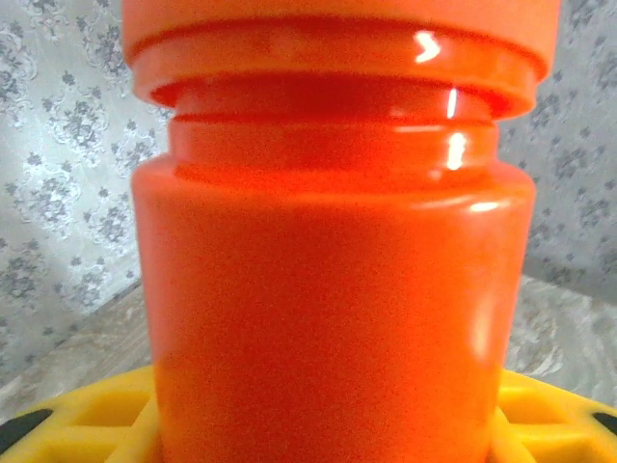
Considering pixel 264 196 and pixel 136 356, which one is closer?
pixel 264 196

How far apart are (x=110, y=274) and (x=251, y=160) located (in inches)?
20.49

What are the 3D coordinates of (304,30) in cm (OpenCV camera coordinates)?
(-0.1, -2.2, 4.1)

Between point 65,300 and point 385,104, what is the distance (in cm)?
51.3

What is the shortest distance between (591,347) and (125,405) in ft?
1.885

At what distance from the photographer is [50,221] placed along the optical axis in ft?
1.319

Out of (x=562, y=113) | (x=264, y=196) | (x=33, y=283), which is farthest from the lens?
(x=562, y=113)

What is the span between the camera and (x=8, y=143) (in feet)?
1.134

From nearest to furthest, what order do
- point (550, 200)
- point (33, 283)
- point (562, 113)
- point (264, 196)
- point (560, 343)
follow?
point (264, 196) → point (33, 283) → point (560, 343) → point (562, 113) → point (550, 200)

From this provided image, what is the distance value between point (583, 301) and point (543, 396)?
23.62 inches

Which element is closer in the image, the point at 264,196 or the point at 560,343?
the point at 264,196

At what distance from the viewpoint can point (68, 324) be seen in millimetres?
460

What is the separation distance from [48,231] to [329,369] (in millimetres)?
458

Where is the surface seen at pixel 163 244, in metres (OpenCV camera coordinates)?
(-0.020, 0.002, 0.049)

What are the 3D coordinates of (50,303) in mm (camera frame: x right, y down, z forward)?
(-302, 82, 431)

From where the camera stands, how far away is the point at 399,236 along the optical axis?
0.141 ft

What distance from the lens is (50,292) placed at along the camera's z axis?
1.401ft

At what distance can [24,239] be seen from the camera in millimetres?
383

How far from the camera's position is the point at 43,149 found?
1.228 feet

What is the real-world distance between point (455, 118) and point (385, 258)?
0.067ft

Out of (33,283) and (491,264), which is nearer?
(491,264)

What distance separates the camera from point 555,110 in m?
0.520

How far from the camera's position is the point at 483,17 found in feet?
0.136
